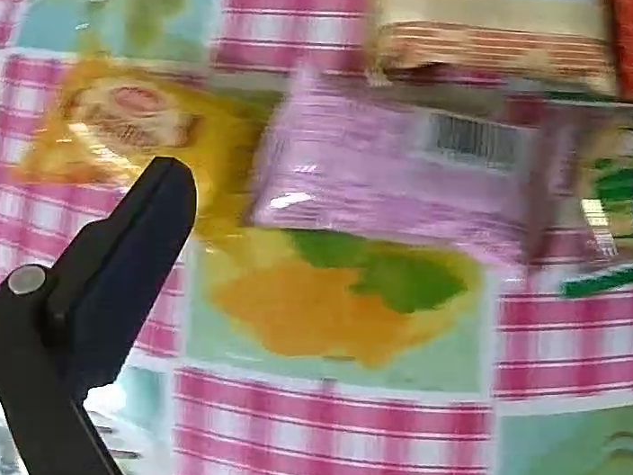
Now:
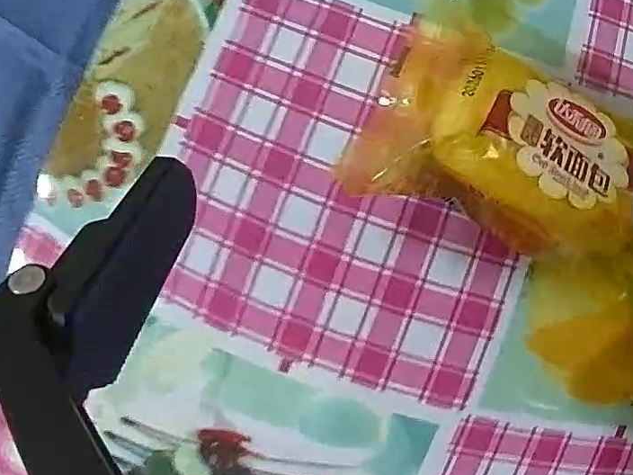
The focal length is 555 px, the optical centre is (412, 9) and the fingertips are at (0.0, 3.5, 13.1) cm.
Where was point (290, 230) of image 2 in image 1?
[39, 226]
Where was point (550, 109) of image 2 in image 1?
[113, 95]
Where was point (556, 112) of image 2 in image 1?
[117, 97]
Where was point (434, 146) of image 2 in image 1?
[49, 144]
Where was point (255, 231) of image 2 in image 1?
[22, 231]
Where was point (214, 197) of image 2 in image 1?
out of view
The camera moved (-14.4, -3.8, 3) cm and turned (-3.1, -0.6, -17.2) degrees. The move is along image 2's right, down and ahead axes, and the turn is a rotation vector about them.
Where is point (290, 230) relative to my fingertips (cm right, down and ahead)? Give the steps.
Same point in image 1: (39, 226)
Lens distortion: too large to triangulate
Estimated depth ≈ 16.9 cm
Right of the camera ≈ -4.0 cm
Down from the camera ≈ 7.3 cm
Offset = (right, down, depth) − fingertips = (-4.0, 7.3, 16.9) − (0.0, 3.5, 13.1) = (-4.0, 3.8, 3.8) cm
Between the fingers? no
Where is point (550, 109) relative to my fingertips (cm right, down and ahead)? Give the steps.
Same point in image 1: (113, 95)
Lens distortion: too large to triangulate
Estimated depth ≈ 14.4 cm
Right of the camera ≈ 3.7 cm
Down from the camera ≈ 2.7 cm
Offset = (right, down, depth) − fingertips = (3.7, 2.7, 14.4) − (0.0, 3.5, 13.1) = (3.7, -0.8, 1.3) cm
Between the fingers? maybe
